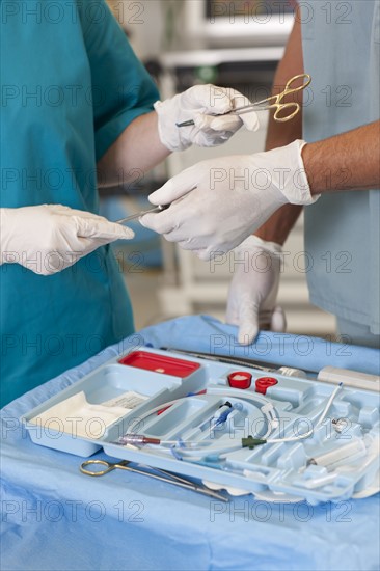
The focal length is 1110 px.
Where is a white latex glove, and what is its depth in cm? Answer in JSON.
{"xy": [227, 198], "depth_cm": 137.4}
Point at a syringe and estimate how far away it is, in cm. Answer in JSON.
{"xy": [340, 455], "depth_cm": 113.4}
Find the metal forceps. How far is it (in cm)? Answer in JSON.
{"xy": [156, 476], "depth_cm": 115.3}
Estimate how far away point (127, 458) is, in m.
1.156
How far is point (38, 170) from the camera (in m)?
1.457
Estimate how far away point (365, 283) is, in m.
1.498
